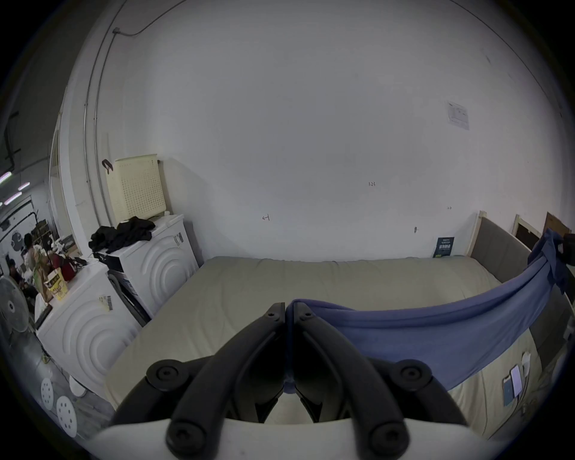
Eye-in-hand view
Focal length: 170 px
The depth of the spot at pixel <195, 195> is 1.103 m.
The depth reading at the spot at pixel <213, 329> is 0.599 m.
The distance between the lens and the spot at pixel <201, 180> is 1.047 m.
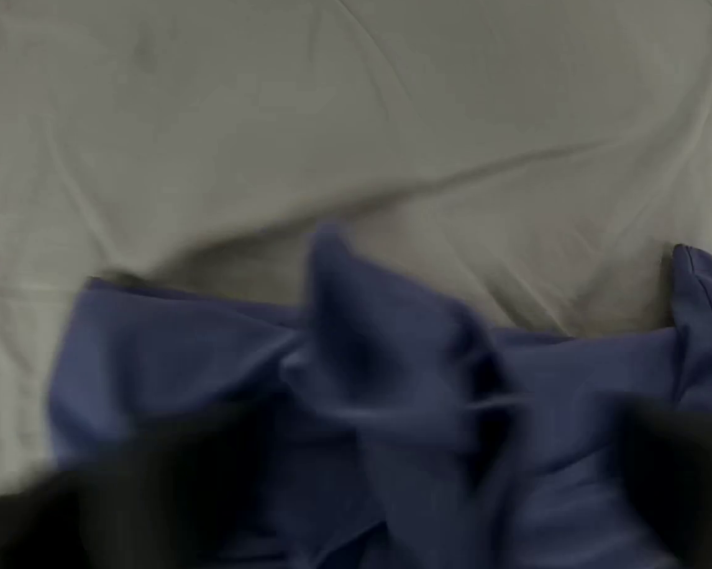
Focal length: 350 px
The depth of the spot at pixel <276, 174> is 0.152 m.
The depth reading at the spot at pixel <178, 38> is 0.175 m.
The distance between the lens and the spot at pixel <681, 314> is 0.111 m.
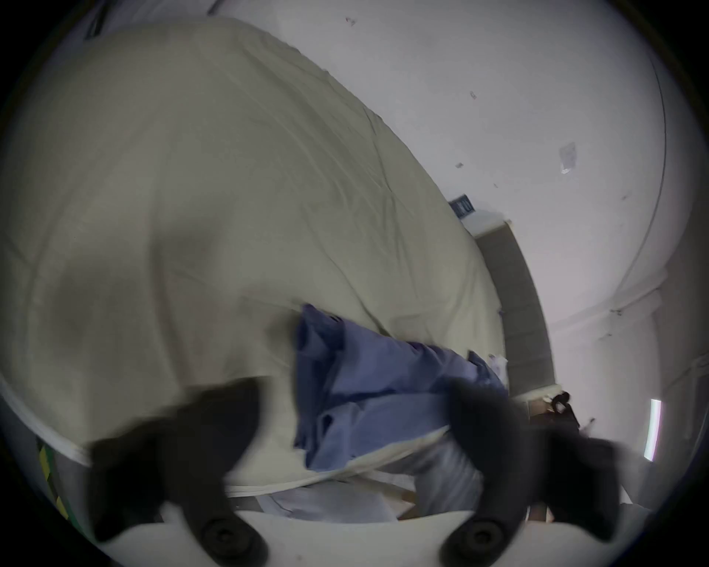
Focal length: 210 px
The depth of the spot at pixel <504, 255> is 1.154 m.
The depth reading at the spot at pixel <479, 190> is 1.120 m.
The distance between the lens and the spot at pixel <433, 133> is 0.861 m.
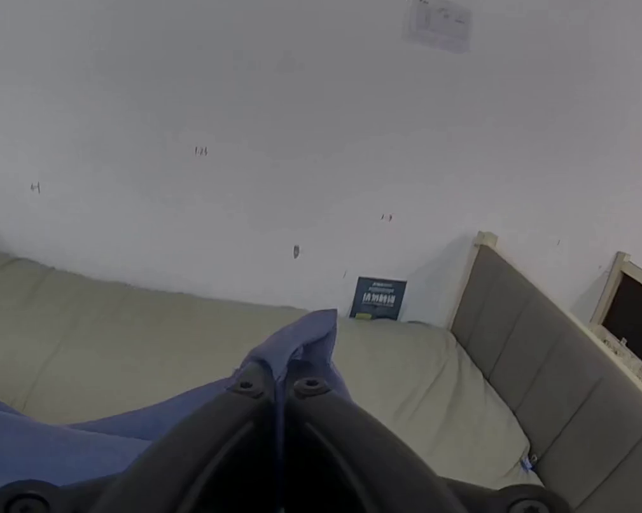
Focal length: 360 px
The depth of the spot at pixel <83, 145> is 0.980 m.
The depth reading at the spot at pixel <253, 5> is 0.869 m.
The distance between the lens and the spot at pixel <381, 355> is 1.014 m.
